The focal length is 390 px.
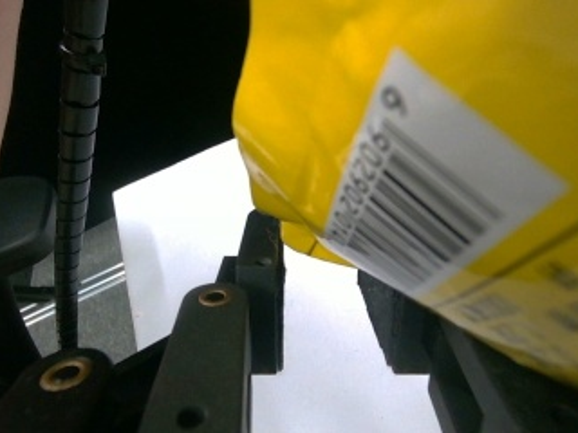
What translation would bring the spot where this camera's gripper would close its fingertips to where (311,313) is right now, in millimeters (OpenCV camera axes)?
(5, 55, 136)

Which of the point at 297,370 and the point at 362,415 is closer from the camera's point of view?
the point at 362,415

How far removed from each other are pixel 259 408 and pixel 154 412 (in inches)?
7.27

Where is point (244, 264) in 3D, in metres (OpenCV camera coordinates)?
(-0.009, 0.010, 0.082)

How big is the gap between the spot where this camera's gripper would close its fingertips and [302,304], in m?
0.151

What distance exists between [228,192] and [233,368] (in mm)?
294

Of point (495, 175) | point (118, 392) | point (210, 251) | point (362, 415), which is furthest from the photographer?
point (210, 251)

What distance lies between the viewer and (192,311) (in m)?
0.070

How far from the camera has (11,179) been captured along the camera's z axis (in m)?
0.272

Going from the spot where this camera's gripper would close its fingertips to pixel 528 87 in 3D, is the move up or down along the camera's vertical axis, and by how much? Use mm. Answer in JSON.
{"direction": "up", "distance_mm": 18}

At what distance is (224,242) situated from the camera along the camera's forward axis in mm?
306

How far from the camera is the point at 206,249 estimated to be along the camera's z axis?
0.305 m

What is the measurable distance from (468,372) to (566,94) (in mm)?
43

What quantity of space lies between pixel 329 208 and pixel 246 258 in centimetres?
2.7

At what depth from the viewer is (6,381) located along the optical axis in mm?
309

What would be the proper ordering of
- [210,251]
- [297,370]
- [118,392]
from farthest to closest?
[210,251], [297,370], [118,392]

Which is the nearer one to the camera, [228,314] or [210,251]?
[228,314]

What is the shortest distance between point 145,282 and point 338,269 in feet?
0.481

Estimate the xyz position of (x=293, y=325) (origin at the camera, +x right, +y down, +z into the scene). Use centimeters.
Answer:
(0.3, 6.8, 24.5)

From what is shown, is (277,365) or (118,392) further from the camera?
(277,365)

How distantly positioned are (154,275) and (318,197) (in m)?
0.263

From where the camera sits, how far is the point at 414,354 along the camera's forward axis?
3.31 inches

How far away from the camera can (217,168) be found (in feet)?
1.212

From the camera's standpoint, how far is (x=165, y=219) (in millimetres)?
340

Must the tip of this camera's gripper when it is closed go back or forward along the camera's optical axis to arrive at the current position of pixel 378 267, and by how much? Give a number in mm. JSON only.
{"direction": "back", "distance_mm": 45}

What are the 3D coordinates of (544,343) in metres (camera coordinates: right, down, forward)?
(0.035, 0.018, 0.054)

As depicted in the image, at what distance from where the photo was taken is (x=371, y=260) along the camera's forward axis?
0.067 m
